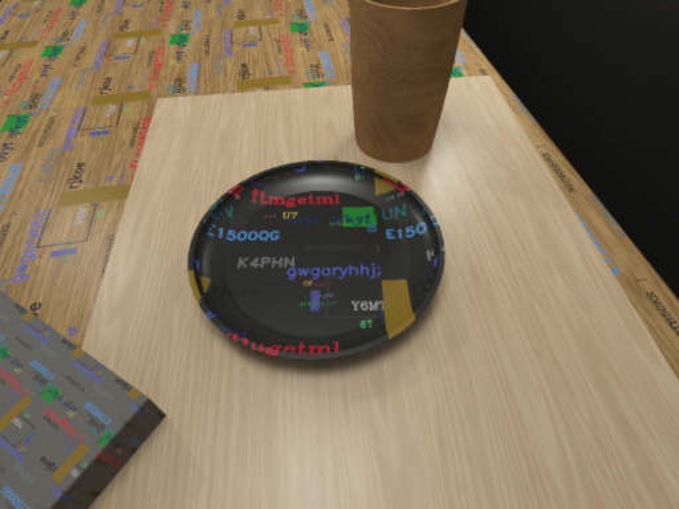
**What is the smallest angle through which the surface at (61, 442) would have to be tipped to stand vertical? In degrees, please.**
90

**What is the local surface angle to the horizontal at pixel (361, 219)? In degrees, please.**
0

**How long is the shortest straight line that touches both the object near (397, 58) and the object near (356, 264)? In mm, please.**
35

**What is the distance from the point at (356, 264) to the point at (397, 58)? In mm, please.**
182

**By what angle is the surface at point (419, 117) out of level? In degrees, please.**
87

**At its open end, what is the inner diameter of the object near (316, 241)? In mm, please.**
211

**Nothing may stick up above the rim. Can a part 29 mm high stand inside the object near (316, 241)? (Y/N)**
N

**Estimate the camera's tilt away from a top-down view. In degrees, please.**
39

